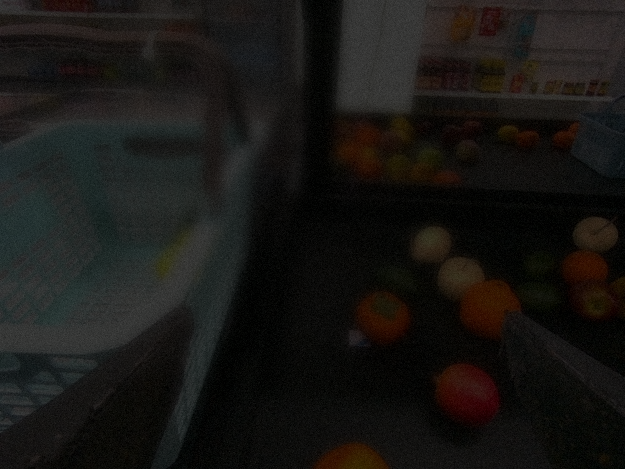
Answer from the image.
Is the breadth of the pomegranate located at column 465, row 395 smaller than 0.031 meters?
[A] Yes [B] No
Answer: [B] No
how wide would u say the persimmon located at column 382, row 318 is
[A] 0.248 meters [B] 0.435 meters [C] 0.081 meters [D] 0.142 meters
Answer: [C] 0.081 meters
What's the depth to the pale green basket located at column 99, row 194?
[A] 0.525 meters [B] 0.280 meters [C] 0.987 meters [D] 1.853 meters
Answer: [A] 0.525 meters
